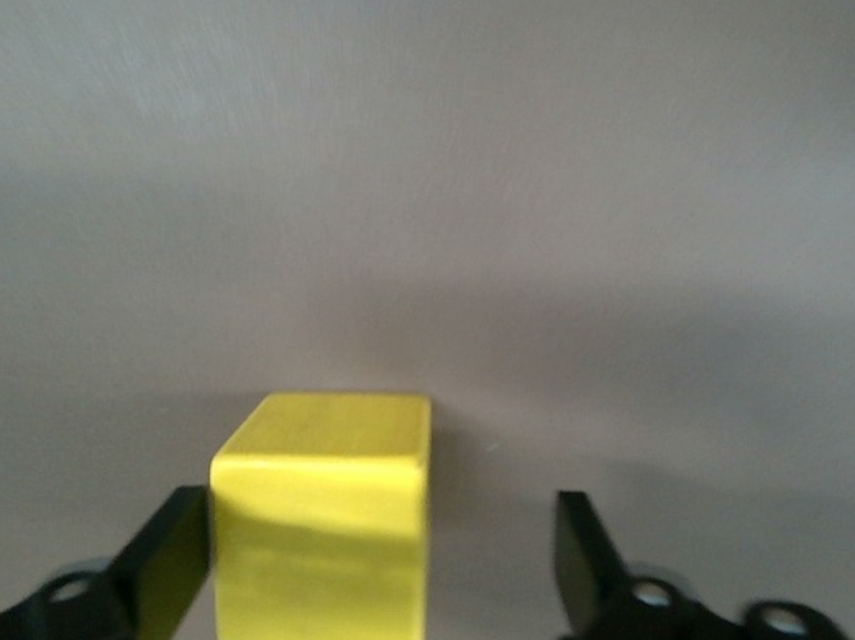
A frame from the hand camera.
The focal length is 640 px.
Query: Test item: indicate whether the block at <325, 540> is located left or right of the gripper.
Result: That's left.
